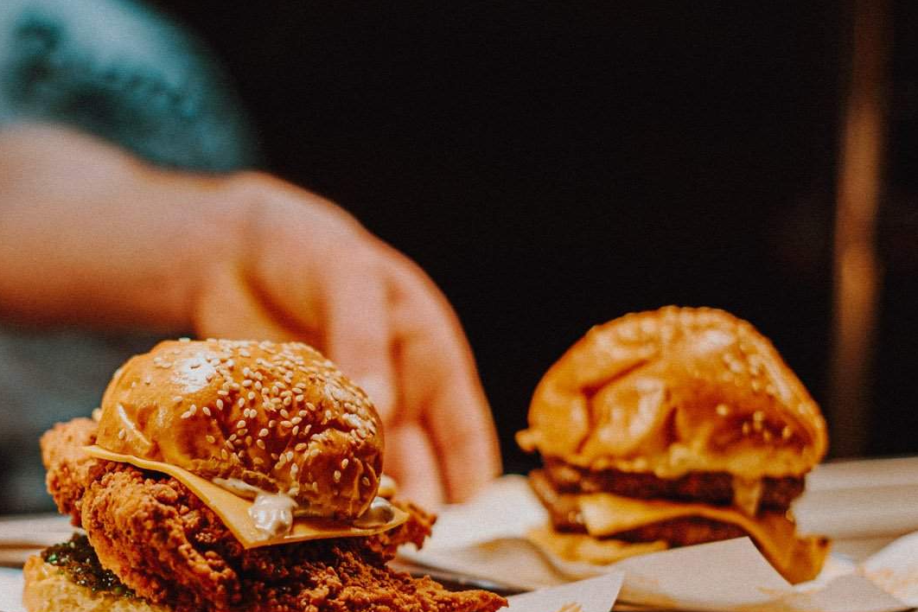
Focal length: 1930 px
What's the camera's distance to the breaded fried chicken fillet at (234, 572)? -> 63.3 cm.
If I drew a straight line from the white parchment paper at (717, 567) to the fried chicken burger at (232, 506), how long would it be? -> 20.4 cm.
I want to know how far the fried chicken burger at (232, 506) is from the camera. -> 63.6 cm.
